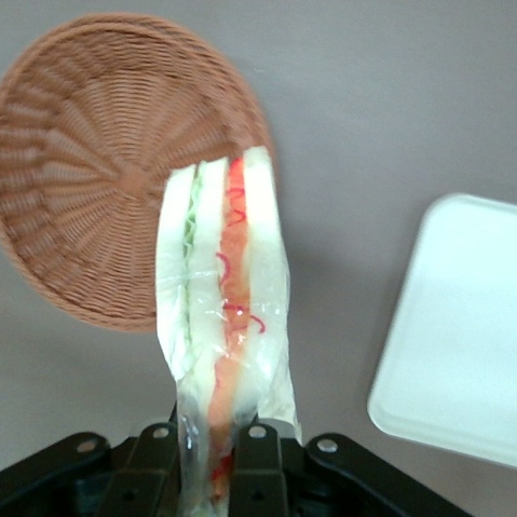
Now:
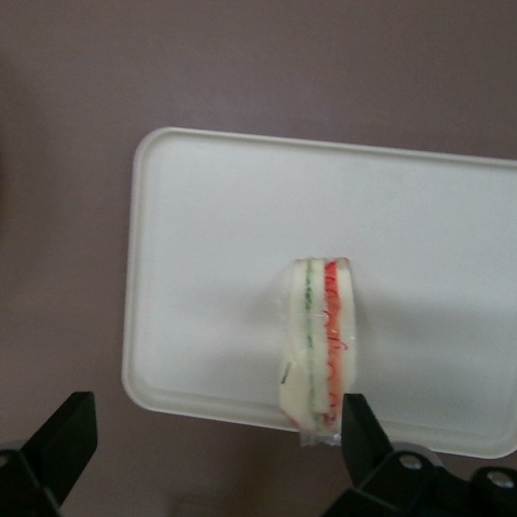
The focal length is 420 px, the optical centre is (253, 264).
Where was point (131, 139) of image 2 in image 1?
[421, 198]
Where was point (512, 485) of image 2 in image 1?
on the gripper
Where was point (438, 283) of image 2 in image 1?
out of view
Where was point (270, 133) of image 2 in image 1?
out of view
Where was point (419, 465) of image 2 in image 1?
on the gripper
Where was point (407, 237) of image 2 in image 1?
out of view
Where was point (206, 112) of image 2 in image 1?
[499, 183]
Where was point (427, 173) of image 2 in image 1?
out of view
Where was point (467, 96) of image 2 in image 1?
out of view
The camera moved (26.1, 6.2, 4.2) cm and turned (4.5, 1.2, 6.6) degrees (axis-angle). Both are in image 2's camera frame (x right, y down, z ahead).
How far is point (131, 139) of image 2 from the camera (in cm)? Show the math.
Match in image 1: (421, 198)
Lens distortion: small
Corrected for the turn = (421, 198) rotated by (-4.5, -1.2, -6.6) degrees = (403, 214)
Disparity in x = 403 − 131 = 272 px
Pixels from centre = 403 − 253 = 150 px
Depth = (focal length × move right − pixels from centre × move ahead) ÷ disparity = (420 × 26.1 − 150 × 4.2) ÷ 272 = (10962 − 630) ÷ 272 = 10332 ÷ 272 = 38.0 cm
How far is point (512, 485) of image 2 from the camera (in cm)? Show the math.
Match in image 1: it moves with the camera, so can't triangulate
Depth ≈ 9.2 cm
